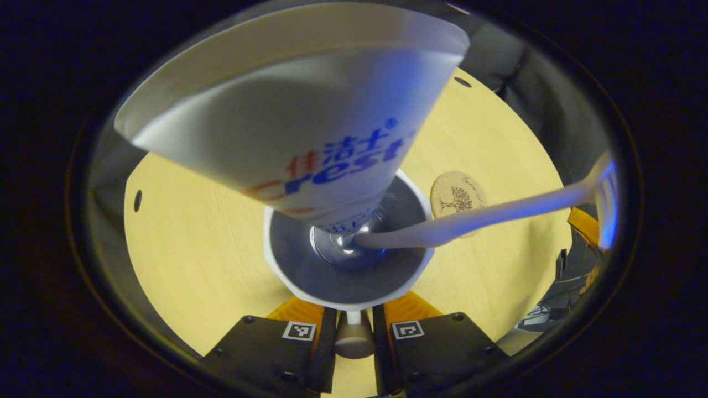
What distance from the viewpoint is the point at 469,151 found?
23.8 cm

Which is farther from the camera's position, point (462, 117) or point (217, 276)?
point (462, 117)

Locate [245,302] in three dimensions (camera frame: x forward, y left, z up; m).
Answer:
(0.161, 0.144, -0.154)

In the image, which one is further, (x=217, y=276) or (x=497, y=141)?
(x=497, y=141)

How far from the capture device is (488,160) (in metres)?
0.235

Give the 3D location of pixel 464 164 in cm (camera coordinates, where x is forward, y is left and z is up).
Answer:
(22.9, -17.3, 6.4)

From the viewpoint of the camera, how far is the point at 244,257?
7.04 inches

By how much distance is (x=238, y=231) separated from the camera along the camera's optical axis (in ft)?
0.612

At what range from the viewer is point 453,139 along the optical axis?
242 millimetres

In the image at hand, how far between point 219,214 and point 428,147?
32.0 centimetres

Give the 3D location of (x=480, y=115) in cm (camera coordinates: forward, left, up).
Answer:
(27.0, -28.5, 21.8)

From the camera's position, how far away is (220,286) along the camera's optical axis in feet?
0.541

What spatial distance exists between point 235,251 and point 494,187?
0.402m

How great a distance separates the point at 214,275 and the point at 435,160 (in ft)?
1.221

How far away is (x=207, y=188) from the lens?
193mm

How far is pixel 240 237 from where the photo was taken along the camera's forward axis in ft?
0.607

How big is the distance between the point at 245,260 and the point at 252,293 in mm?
51

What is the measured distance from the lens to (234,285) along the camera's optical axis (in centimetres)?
16.7

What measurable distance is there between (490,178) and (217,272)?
0.455m

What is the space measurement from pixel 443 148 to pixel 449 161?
27 millimetres

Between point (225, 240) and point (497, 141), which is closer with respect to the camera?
point (225, 240)
